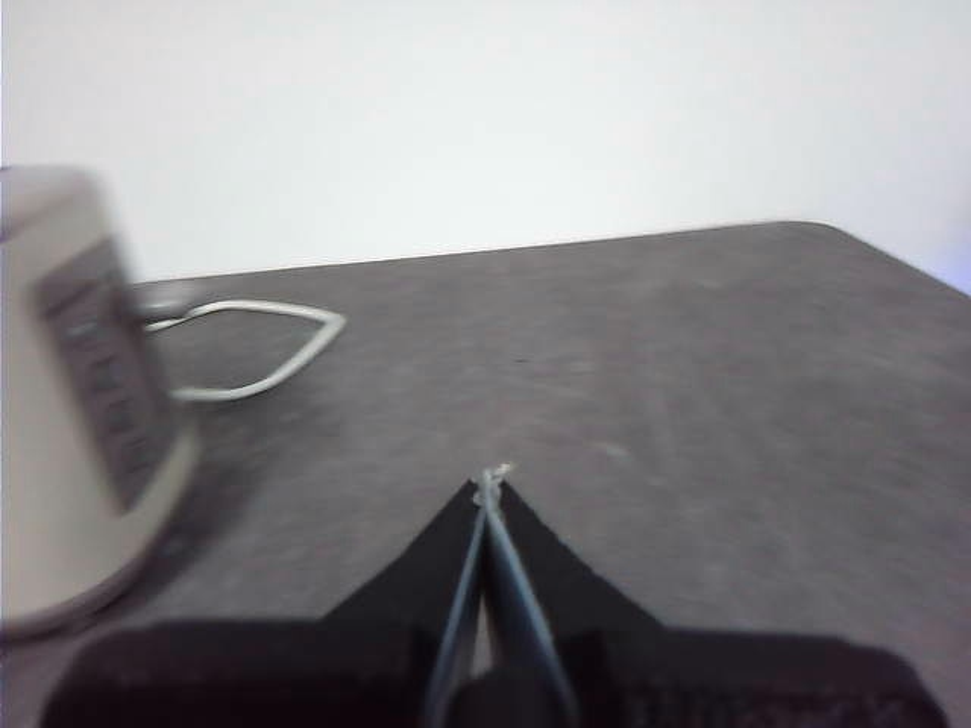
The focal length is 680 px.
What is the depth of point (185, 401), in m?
0.489
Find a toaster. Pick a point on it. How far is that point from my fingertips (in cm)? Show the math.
Where the fingertips would meet: at (496, 493), depth ≈ 13.4 cm
Toaster: at (76, 393), depth ≈ 27.5 cm
Forward = object depth - fingertip depth = 27.5 - 13.4 = 14.1 cm
Right of the fingertips ≈ -16.8 cm
Down from the fingertips ≈ -1.3 cm
Total distance = √(forward² + right² + down²) = √(14.1² + (-16.8)² + (-1.3)²) = 22.0 cm
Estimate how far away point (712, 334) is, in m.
0.529
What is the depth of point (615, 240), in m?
0.764
